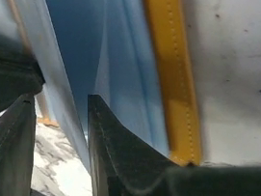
**Which is further off, the holder seen at (173, 40) or the surface at (6, 171)?**
the holder seen at (173, 40)

**Determine whether the surface at (26, 46) is located at a distance greater than 10 centimetres from the camera. (Y/N)**
Y

**How far do you reckon the holder seen at (173, 40) is from the surface at (133, 145)? A rough figure will do.**
5 centimetres

